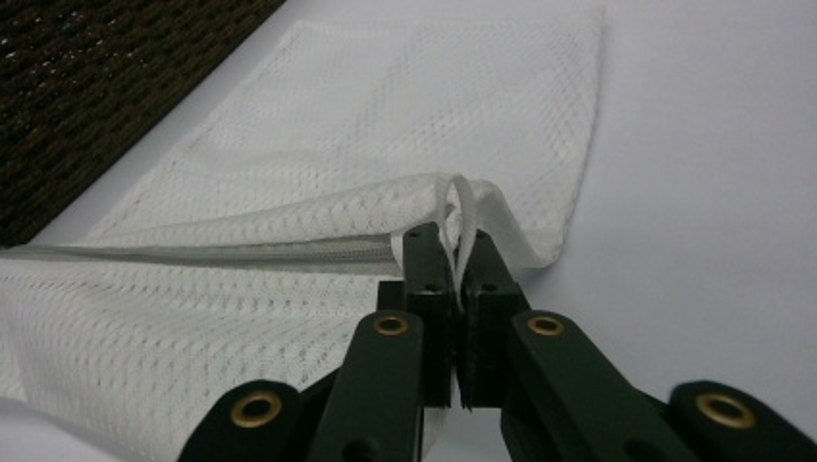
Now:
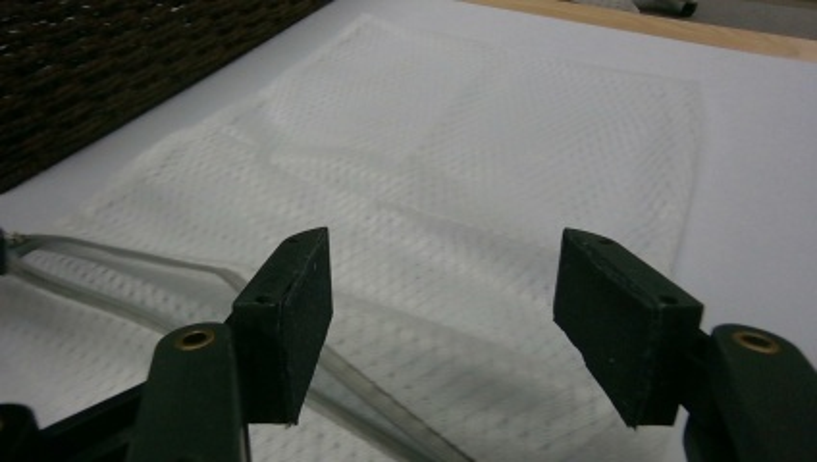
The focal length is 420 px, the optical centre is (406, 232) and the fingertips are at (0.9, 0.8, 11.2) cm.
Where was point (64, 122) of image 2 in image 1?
[59, 174]
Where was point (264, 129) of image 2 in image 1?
[214, 151]
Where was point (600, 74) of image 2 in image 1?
[510, 26]
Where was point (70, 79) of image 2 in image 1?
[56, 136]
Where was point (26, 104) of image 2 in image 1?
[24, 166]
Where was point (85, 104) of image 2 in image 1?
[74, 155]
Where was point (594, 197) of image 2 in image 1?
[502, 146]
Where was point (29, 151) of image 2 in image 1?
[38, 203]
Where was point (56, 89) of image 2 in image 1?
[46, 147]
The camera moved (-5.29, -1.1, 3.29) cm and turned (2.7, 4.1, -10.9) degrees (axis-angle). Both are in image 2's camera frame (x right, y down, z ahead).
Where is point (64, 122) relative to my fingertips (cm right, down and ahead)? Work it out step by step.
In image 1: (59, 174)
Lens distortion: small
Without the rotation = (59, 174) rotated by (-2.7, -4.1, 10.9) degrees = (26, 120)
Parallax in x = 26 - 64 = -38 px
Pixels from centre = 26 - 406 = -380 px
Depth = (focal length * move right - pixels from centre * move ahead) / parallax = (420 * (-5.29) - (-380) * 3.29) / (-38) = (-2221.8 - (-1250.2)) / (-38) = -971.6 / (-38) = 25.6 cm
Right of the camera ~ -21.1 cm
Down from the camera ~ -6.8 cm
From the fingertips = (right, down, depth) - fingertips = (-21.1, -6.8, 25.6) - (0.9, 0.8, 11.2) = (-22.0, -7.6, 14.4) cm
Between the fingers? no
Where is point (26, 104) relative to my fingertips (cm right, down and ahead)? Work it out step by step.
In image 1: (24, 166)
Lens distortion: small
Without the rotation = (24, 166) rotated by (-2.7, -4.1, 10.9) degrees = (-11, 104)
Parallax in x = -11 - 26 = -37 px
Pixels from centre = -11 - 406 = -417 px
Depth = (focal length * move right - pixels from centre * move ahead) / parallax = (420 * (-5.29) - (-417) * 3.29) / (-37) = (-2221.8 - (-1371.93)) / (-37) = -849.87 / (-37) = 23.0 cm
Right of the camera ~ -21.1 cm
Down from the camera ~ -7.1 cm
From the fingertips = (right, down, depth) - fingertips = (-21.1, -7.1, 23.0) - (0.9, 0.8, 11.2) = (-22.0, -7.9, 11.8) cm
Between the fingers? no
